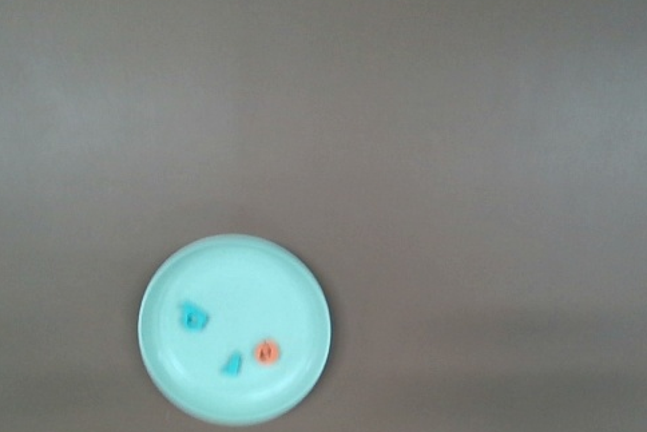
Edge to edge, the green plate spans 19.8 cm.
